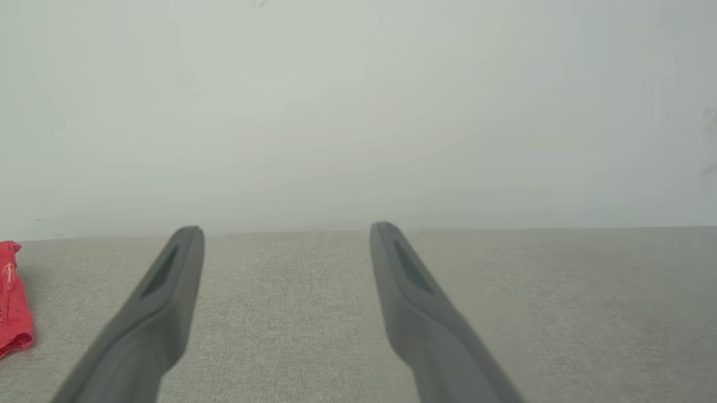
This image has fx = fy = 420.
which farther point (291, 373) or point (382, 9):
point (382, 9)
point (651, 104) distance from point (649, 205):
18.6 centimeters
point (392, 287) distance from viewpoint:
8.7 centimeters
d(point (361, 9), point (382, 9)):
2.8 centimeters
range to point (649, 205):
78.4 centimeters
